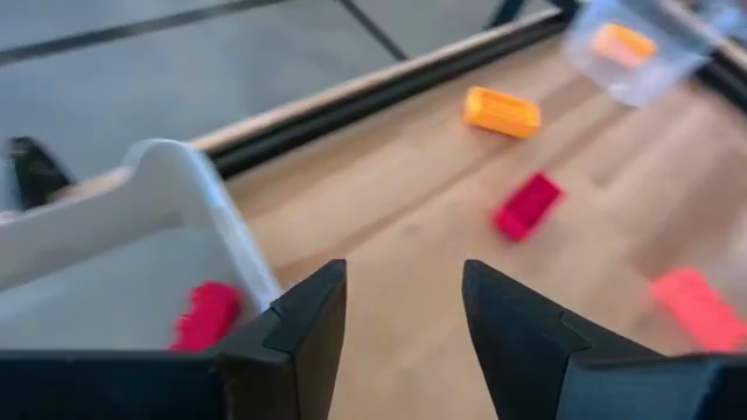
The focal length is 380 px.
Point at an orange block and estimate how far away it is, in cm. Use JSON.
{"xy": [621, 44], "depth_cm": 43.0}
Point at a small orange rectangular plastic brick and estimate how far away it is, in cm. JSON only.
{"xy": [496, 111], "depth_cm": 36.0}
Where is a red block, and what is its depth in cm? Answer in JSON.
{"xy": [517, 217], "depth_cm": 30.2}
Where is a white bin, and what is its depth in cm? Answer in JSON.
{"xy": [634, 77], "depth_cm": 44.1}
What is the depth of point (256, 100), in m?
1.361
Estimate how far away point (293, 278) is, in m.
0.258
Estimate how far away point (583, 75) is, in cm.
46.4
